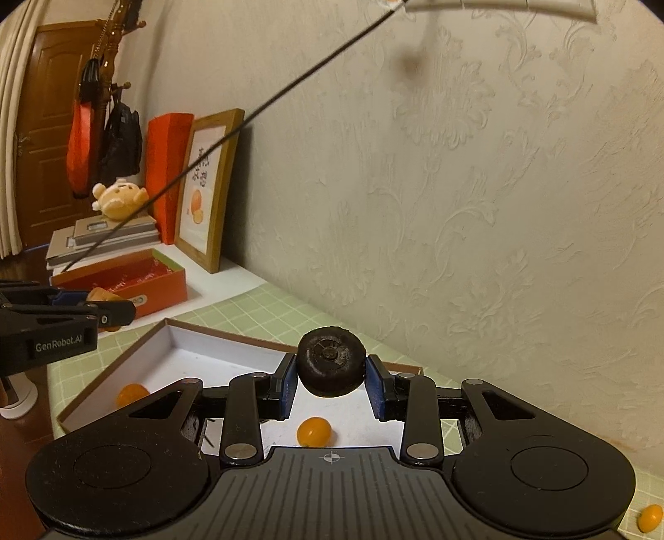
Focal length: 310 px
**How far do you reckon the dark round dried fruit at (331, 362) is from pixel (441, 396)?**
5.7 centimetres

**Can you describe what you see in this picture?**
A black gripper holds a dark round object over a table with a green checked cover, where a shallow white-lined box holds small orange fruit, with books, a plush toy and a framed picture behind.

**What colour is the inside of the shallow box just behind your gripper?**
White

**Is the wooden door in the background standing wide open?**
No, it looks closed.

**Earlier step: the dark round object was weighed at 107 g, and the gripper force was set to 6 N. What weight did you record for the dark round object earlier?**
107 g

